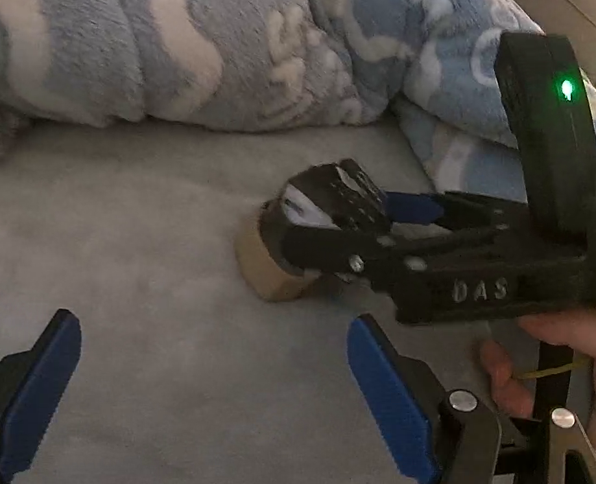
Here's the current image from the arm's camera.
Which is closer to where the photo was taken from, the surface at [250, 454] or the surface at [200, 57]? -> the surface at [250, 454]
Does the gap between the lens and the surface at [8, 74] exceed 10 inches? -> no
If you measured from the camera, would the surface at [434, 185] or the surface at [91, 215] be closer? -> the surface at [91, 215]
How far off is the surface at [306, 110] from whoever took this picture? (Unit: inches) -> 10.6 inches
Guess how far the surface at [37, 409] is from the lens. (Unit: inches) -> 2.7 inches
What's the straight distance from the surface at [306, 110] over to the surface at [37, 409]? (Unit: inches) -> 9.7 inches
